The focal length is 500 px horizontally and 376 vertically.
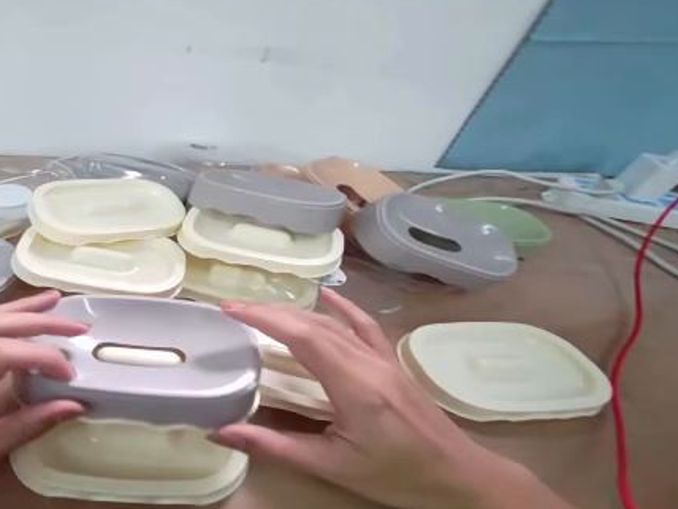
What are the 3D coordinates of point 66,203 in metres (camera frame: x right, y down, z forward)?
(-0.218, -0.054, 0.369)

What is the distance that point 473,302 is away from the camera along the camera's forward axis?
0.500m

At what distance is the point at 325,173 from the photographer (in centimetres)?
53.7

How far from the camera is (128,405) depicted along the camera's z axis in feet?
0.779

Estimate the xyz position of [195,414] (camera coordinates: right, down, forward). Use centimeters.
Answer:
(-7.1, 10.7, 25.3)

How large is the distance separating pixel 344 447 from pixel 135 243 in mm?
239

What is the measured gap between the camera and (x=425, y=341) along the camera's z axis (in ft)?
1.382

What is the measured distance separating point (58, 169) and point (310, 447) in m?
0.378

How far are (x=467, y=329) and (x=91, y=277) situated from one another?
29.0cm

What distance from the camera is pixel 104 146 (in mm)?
523

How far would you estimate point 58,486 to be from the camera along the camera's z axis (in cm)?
24.8

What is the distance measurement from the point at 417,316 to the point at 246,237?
161 millimetres

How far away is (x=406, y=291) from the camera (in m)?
0.483

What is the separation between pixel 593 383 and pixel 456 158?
0.403 m

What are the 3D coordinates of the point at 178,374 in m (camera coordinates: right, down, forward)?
(-0.083, 0.086, 0.263)

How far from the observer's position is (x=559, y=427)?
16.21 inches

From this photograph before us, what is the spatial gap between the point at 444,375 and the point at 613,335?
0.189 metres

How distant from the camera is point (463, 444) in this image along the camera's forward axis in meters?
0.300
